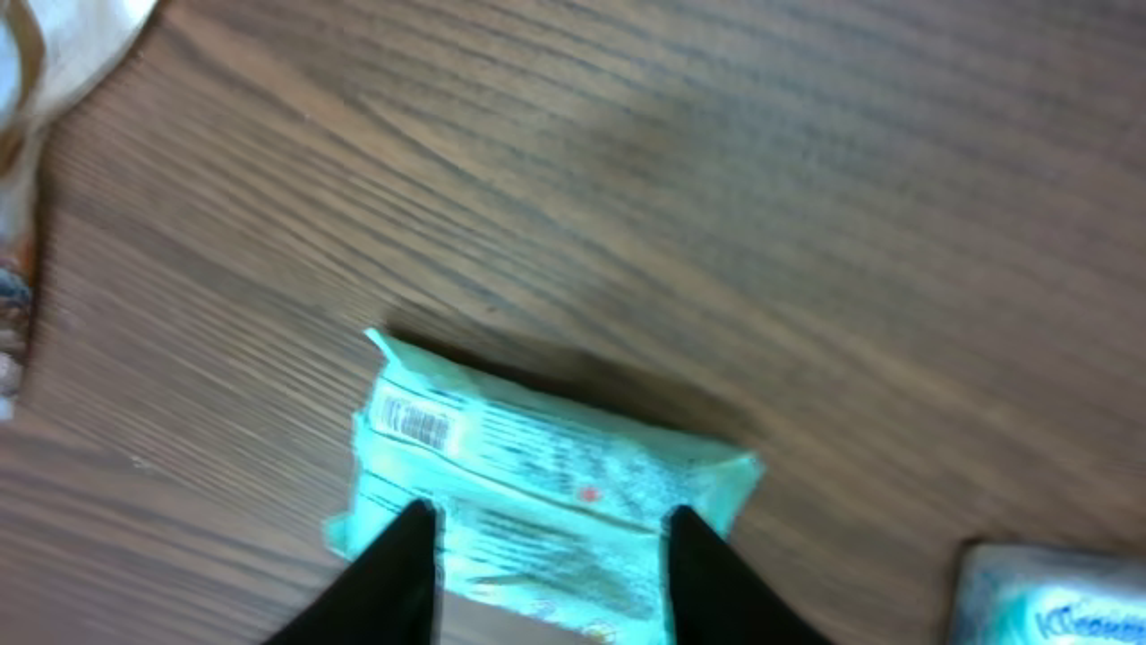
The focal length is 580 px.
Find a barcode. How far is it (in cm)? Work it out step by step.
Position in the image: (407, 420)
Edges: (383, 411), (448, 435)
Apparent size = sqrt((448 - 383)^2 + (435 - 411)^2) = 69 px
Physical size: about 2.1 cm
Distance = focal length * physical size / apparent size = 580 * 2.1 / 69 = 17.7 cm
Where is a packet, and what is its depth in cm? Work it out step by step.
Position in the image: (555, 481)
Edges: (499, 605), (565, 401)
Apparent size = sqrt((565 - 499)^2 + (605 - 401)^2) = 214 px
Physical size: about 6.9 cm
Distance = focal length * physical size / apparent size = 580 * 6.9 / 214 = 18.7 cm
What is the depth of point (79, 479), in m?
0.23
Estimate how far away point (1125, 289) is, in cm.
16.8
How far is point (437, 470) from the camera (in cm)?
17.8
